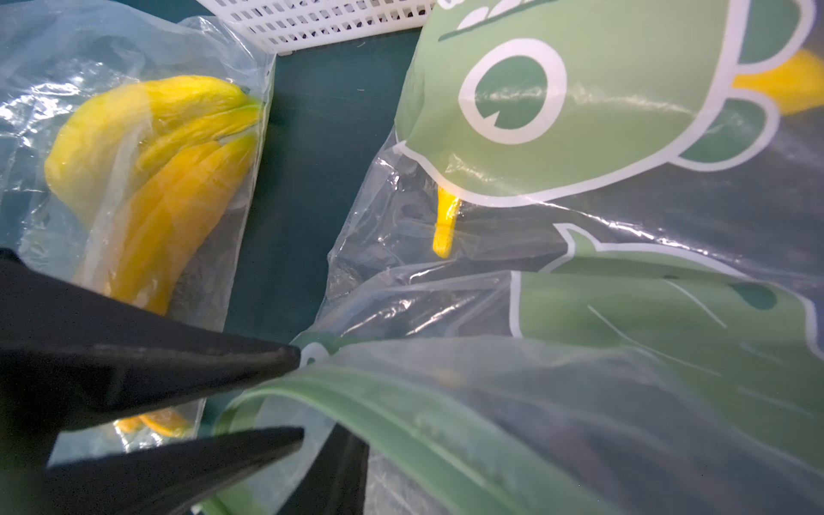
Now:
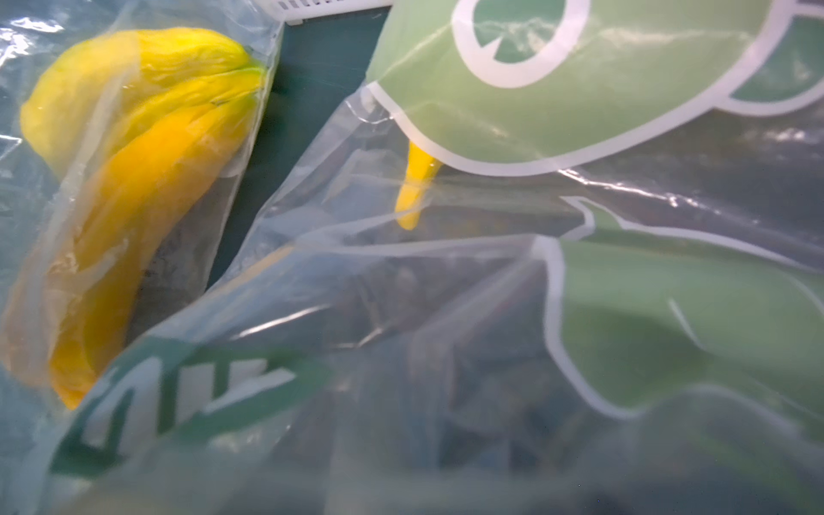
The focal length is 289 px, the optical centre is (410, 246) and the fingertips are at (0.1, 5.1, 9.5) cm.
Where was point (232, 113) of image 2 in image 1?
[236, 151]
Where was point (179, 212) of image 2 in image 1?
[196, 247]
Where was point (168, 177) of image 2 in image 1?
[183, 214]
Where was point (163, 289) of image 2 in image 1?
[191, 319]
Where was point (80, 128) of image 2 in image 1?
[100, 178]
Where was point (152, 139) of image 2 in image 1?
[165, 180]
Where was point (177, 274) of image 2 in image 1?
[201, 306]
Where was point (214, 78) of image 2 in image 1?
[215, 116]
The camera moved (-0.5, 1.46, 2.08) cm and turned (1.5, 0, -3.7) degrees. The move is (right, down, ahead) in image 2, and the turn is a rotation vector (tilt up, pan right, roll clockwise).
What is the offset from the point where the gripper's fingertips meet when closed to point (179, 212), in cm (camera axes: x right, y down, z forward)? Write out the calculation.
Same point in image 1: (196, 247)
Lens distortion: small, but non-square pixels can throw off triangulation
Depth by eye ≈ 18.6 cm
Right of the camera ≈ -14.9 cm
Down from the camera ≈ -2.0 cm
Offset = (right, down, depth) − fingertips = (-14.9, -2.0, 18.6) − (0.1, 5.1, 9.5) = (-15.0, -7.1, 9.1) cm
Between the fingers? no
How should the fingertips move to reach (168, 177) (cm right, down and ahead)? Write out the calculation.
Same point in image 1: (183, 214)
Lens distortion: small
With the camera's turn undone = (183, 214) rotated by (-1.5, 0, 3.7) degrees = (186, 207)
Disparity in y = 207 − 177 = 30 px
Pixels from centre = 207 − 246 = -39 px
Depth = (focal length × move down − pixels from centre × move ahead) ÷ disparity = (289 × 1.46 − (-39) × 2.08) ÷ 30 = (421.94 − (-81.12)) ÷ 30 = 503.06 ÷ 30 = 16.8 cm
Right of the camera ≈ -14.1 cm
Down from the camera ≈ -3.7 cm
Offset = (right, down, depth) − fingertips = (-14.1, -3.7, 16.8) − (0.1, 5.1, 9.5) = (-14.2, -8.8, 7.3) cm
Between the fingers? no
